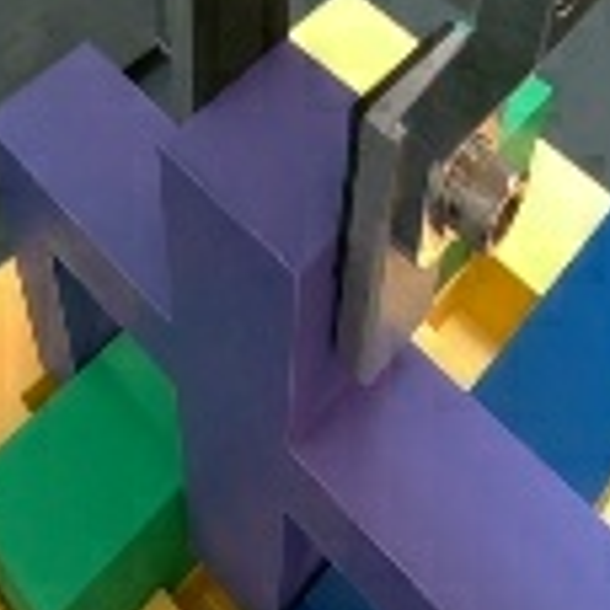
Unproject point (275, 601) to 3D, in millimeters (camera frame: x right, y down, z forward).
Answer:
(-7, 50, 186)

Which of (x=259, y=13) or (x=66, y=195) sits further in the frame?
(x=66, y=195)

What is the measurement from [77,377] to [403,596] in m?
0.10

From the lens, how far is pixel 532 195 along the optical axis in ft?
0.96

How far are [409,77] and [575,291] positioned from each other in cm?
13.5

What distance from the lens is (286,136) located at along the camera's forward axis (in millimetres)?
137

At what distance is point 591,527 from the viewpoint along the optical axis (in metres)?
0.14

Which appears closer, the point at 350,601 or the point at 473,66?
the point at 473,66

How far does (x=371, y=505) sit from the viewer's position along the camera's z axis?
14.4 centimetres

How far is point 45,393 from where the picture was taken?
24.6cm

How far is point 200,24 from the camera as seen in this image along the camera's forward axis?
0.13 meters

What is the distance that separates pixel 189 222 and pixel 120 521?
74mm

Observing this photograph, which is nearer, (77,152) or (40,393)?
(77,152)

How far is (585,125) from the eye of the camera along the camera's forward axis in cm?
39.9

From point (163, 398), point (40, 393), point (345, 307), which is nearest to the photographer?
point (345, 307)

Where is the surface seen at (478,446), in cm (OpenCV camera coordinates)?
(3.1, 1.9, 15.1)

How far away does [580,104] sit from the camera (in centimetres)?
40.6

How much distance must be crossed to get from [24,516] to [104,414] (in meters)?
0.03

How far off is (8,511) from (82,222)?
0.183 feet

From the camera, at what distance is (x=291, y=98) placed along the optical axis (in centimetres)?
14.2

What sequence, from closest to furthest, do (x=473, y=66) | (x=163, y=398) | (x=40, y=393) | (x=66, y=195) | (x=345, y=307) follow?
1. (x=473, y=66)
2. (x=345, y=307)
3. (x=66, y=195)
4. (x=163, y=398)
5. (x=40, y=393)

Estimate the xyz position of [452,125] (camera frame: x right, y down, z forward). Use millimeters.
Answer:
(19, -17, 114)

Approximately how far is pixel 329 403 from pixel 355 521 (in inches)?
0.69
